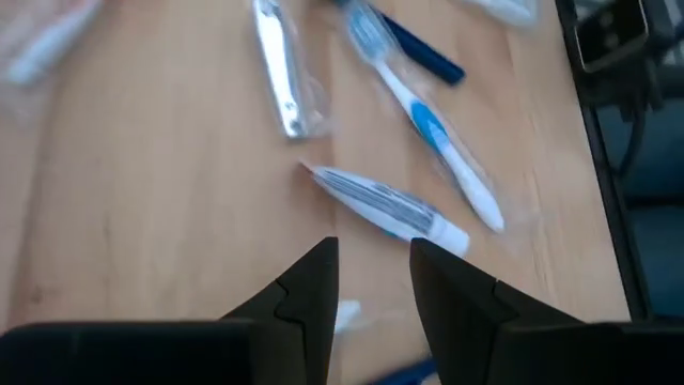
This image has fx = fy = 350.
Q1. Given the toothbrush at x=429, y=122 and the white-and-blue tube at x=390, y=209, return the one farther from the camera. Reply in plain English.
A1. The toothbrush, it's more distant.

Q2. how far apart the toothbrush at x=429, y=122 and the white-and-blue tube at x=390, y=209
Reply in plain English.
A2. ~7 centimeters

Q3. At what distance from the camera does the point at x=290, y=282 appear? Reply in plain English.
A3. Close to 7 centimeters.

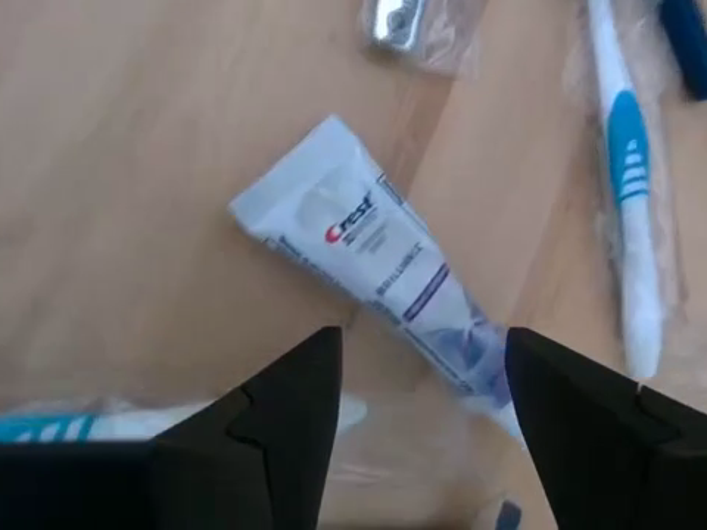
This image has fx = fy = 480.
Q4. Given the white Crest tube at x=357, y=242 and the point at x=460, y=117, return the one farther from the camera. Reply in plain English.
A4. The point at x=460, y=117, it's more distant.

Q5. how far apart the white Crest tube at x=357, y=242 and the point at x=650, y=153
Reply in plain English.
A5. ~11 centimeters

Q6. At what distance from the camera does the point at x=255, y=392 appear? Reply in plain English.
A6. Close to 8 centimeters.

